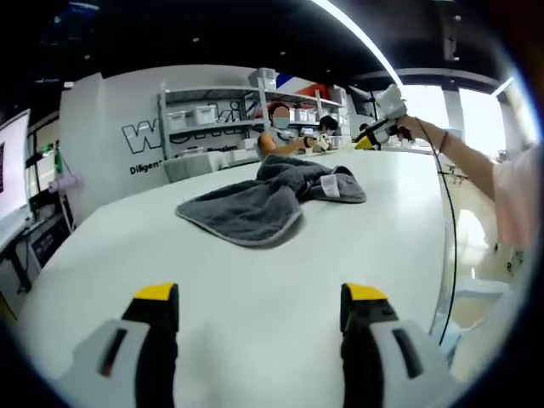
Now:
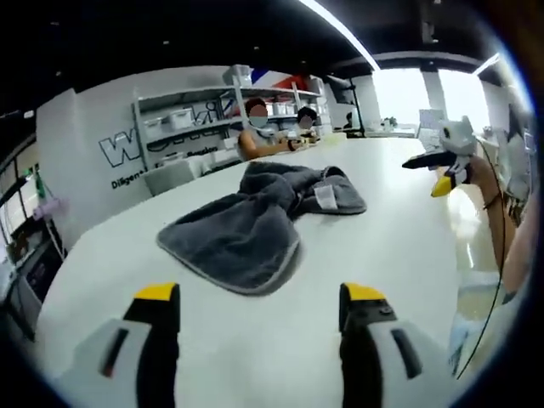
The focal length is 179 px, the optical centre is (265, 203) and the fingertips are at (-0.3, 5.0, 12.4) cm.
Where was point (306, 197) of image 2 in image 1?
[313, 186]
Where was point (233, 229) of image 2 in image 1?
[247, 205]
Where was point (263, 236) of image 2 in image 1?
[272, 207]
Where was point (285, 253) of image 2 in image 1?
[288, 218]
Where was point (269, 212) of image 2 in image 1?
[280, 191]
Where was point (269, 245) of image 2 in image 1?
[276, 212]
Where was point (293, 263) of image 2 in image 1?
[295, 227]
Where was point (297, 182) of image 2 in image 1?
[308, 172]
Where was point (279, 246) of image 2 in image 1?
[284, 213]
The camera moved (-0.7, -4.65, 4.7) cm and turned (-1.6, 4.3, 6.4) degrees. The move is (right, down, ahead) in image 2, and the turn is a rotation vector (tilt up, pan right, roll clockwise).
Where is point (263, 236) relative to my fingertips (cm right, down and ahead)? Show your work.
In image 1: (272, 207)
Lens distortion: small
Without the rotation = (272, 207) rotated by (1.6, -4.3, -6.4) degrees = (259, 202)
Disparity in y = 202 - 236 = -34 px
Pixels from centre = 202 - 203 = -1 px
Depth = (focal length · move down - pixels from centre · move ahead) / disparity = (179 · (-4.65) - (-1) · 4.7) / (-34) = (-832.35 - (-4.7)) / (-34) = -827.65 / (-34) = 24.3 cm
Right of the camera = (x - centre x) · depth / focal length = (263 - 265) · 24.3 / 179 = -0.3 cm
Down from the camera = (y - centre y) · depth / focal length = (236 - 203) · 24.3 / 179 = 4.5 cm
From the fingertips = (right, down, depth) - fingertips = (-0.3, 4.5, 24.3) - (-0.3, 5.0, 12.4) = (0.0, -0.5, 11.9) cm
Between the fingers? no
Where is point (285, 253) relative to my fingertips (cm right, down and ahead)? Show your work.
In image 1: (288, 218)
Lens distortion: small
Without the rotation = (288, 218) rotated by (1.6, -4.3, -6.4) degrees = (276, 211)
Disparity in y = 211 - 253 = -42 px
Pixels from centre = 211 - 203 = 8 px
Depth = (focal length · move down - pixels from centre · move ahead) / disparity = (179 · (-4.65) - 8 · 4.7) / (-42) = (-832.35 - 37.6) / (-42) = -869.95 / (-42) = 20.7 cm
Right of the camera ≈ 2.3 cm
Down from the camera ≈ 6.0 cm
From the fingertips = (right, down, depth) - fingertips = (2.3, 6.0, 20.7) - (-0.3, 5.0, 12.4) = (2.6, 1.0, 8.3) cm
Between the fingers? no
